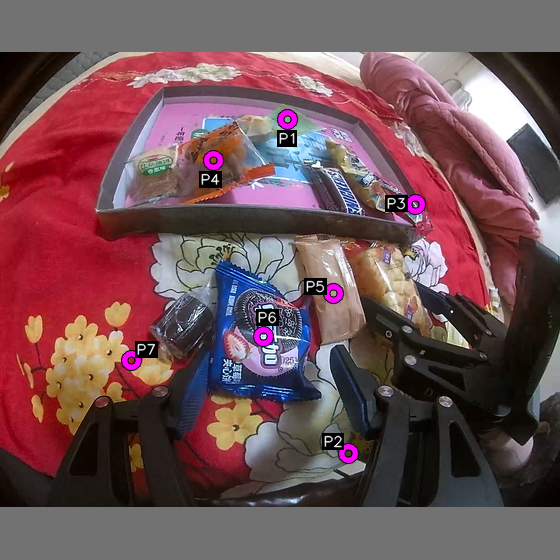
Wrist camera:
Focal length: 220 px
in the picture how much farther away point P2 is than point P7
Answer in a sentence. The camera's distance to point P2 is greater than its distance to point P7 by 0.023 m.
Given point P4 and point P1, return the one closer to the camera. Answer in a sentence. Comparing point P4 and point P1, the smaller distance from the camera belongs to point P4.
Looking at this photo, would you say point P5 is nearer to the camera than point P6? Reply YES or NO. NO
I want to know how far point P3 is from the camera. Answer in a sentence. Point P3 is at a depth of 0.171 m.
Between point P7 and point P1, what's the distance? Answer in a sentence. Between point P7 and point P1, the distance is 0.250 m.
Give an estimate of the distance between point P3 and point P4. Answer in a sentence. Point P3 and point P4 are 0.189 m apart.
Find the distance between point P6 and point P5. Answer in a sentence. Point P5 lies at a distance from point P6 of about 0.057 m.
